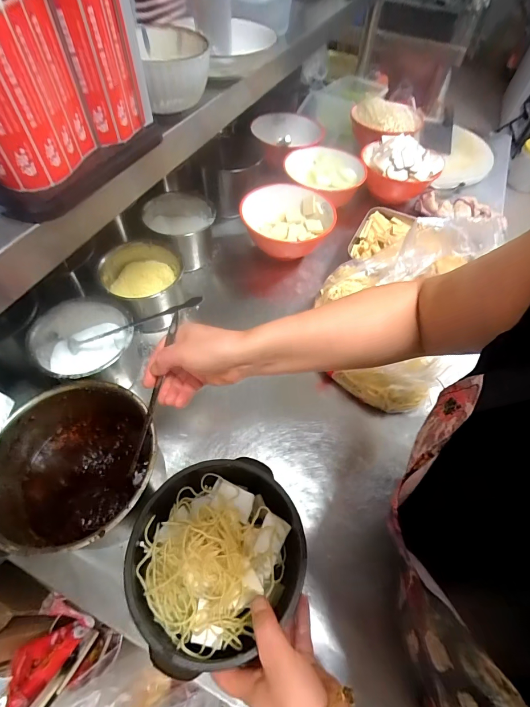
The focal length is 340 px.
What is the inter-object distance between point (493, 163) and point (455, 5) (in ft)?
4.081

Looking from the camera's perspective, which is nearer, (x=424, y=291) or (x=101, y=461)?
(x=424, y=291)

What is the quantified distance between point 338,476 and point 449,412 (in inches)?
10.42

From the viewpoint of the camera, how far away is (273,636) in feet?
0.928

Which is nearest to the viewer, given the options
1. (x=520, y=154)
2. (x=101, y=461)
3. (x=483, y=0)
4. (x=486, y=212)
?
(x=101, y=461)

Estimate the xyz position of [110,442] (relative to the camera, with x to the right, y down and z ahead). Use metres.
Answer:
(-0.198, 0.115, 0.435)

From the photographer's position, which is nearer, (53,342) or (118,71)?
(118,71)

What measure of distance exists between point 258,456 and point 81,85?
0.442 metres

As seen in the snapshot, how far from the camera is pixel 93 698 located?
389mm

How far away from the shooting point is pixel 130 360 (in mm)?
550

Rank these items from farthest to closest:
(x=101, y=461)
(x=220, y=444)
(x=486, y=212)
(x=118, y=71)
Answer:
(x=486, y=212), (x=220, y=444), (x=101, y=461), (x=118, y=71)

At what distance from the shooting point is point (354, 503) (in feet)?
1.491

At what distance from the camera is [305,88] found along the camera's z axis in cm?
96.1

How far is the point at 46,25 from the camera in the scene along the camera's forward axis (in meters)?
0.245

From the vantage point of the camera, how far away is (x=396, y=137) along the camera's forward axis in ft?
2.519

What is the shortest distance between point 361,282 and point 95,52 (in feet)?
1.485

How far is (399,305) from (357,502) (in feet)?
0.886

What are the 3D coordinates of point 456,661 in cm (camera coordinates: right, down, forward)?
(9.8, 15.7, 17.3)

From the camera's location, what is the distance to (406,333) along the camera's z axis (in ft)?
1.173

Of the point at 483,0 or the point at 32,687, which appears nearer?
the point at 32,687

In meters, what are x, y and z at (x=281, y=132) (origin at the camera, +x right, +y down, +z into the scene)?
(0.045, -0.592, 0.908)

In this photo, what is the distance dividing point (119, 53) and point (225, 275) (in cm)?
41.5

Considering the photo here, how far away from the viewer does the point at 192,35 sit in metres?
0.400
